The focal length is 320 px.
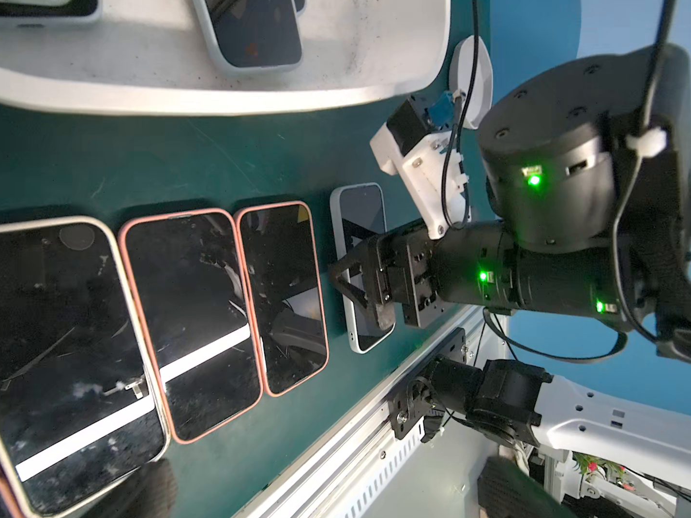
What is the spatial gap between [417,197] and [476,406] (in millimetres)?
285

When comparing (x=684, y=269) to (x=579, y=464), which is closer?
(x=684, y=269)

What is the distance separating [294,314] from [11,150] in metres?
0.20

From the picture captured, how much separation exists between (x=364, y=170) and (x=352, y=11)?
13.1 cm

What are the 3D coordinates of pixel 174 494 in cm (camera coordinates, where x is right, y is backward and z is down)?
(-12.4, -22.2, 16.0)

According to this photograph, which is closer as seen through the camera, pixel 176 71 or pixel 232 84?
pixel 176 71

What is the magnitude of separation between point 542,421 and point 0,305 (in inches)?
17.74

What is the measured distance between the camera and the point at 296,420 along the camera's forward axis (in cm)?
30.3

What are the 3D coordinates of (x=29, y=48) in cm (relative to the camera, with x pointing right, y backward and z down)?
(-15.4, -15.5, -9.6)

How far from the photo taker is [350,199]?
0.32m

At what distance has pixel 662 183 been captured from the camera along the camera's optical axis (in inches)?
5.10

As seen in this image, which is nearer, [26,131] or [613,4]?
[26,131]

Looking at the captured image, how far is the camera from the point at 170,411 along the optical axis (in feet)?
0.70

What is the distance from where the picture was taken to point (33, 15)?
0.15 m

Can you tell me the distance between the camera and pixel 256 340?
25.8 centimetres

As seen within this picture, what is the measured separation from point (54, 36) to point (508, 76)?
58.1 cm

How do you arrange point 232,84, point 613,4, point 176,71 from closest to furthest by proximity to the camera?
point 176,71
point 232,84
point 613,4

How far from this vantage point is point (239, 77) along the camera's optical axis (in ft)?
0.77

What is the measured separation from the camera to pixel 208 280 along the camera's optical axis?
22.6cm

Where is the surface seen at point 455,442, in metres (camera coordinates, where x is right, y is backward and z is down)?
(0.187, -0.555, 0.297)

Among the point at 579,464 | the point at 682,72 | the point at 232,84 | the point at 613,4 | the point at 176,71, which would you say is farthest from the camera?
the point at 579,464

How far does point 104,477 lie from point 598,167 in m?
0.30

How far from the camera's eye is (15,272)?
154 mm
